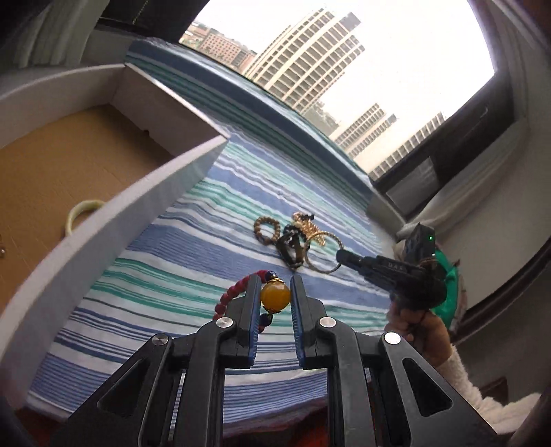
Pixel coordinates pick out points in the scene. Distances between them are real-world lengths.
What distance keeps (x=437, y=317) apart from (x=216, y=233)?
36.3 cm

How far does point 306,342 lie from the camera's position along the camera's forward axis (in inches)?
2.75

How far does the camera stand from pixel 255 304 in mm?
92

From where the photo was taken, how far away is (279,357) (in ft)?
0.888

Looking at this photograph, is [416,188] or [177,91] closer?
[177,91]

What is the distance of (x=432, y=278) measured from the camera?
0.750 ft

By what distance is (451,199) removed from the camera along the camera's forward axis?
1.053 metres

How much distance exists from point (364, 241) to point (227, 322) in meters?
0.816

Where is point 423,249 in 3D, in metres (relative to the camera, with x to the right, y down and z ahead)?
(0.226, 0.030, 0.261)

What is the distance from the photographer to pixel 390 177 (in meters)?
1.142

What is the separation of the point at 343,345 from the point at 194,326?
0.215 meters

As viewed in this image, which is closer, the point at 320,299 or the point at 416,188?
the point at 320,299

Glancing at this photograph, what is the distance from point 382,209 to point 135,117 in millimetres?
1250

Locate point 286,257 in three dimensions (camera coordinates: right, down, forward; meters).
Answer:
(0.026, 0.054, 0.408)

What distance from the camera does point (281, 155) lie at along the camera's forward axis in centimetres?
73.2

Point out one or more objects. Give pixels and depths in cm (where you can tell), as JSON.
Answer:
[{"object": "pale green bangle", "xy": [80, 215]}, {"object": "white box", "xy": [103, 240], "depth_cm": 14.0}, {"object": "red bead bracelet", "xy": [234, 292]}, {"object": "brown cardboard floor", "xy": [52, 165]}]

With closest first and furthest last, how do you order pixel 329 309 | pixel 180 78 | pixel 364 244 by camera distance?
pixel 329 309
pixel 180 78
pixel 364 244

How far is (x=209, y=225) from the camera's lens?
0.336 metres
